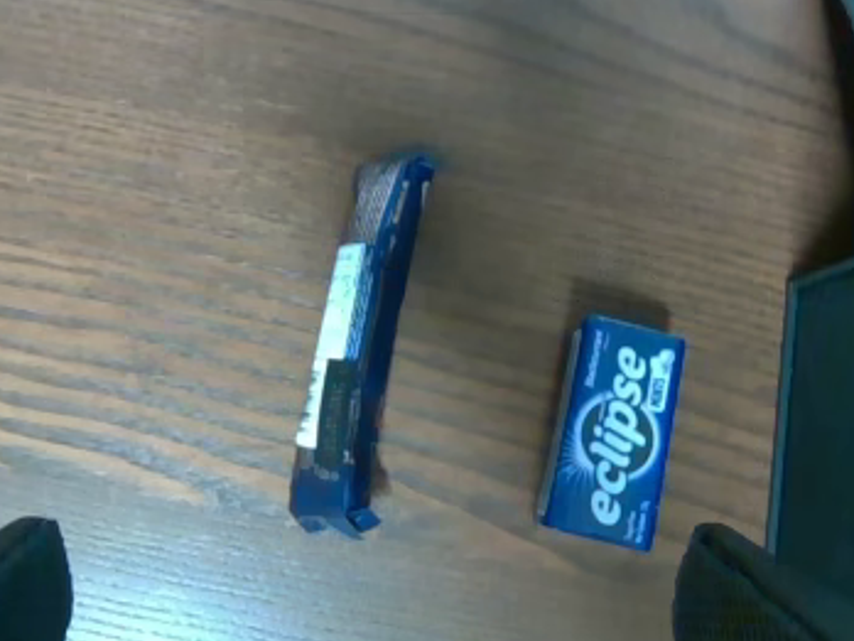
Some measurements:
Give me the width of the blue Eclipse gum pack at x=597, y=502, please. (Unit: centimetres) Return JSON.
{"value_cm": 4.0}
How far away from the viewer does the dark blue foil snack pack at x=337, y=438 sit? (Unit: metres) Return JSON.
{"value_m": 0.268}
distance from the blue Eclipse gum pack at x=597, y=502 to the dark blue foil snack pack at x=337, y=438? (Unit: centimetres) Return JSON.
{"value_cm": 9.2}
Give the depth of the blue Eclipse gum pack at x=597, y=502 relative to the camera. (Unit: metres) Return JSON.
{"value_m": 0.274}
